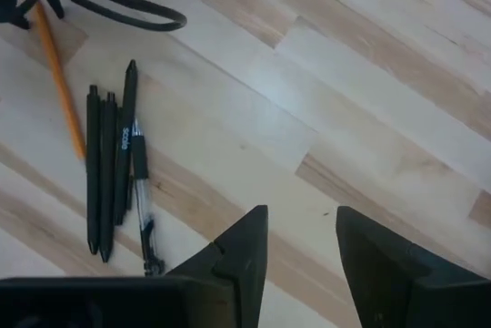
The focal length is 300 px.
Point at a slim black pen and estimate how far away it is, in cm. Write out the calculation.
Position in the image: (109, 115)
Edges: (105, 261), (110, 92)
Span in pixels = sqrt((110 - 105)**2 + (261 - 92)**2) = 169 px
Physical span ~ 14.7 cm
Depth = focal length * physical span / span in pixels = 300 * 14.7 / 169 = 26.1 cm
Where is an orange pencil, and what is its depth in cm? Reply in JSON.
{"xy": [43, 25], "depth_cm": 26.6}
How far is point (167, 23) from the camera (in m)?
0.276
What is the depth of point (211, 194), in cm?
26.2
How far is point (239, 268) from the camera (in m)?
0.062
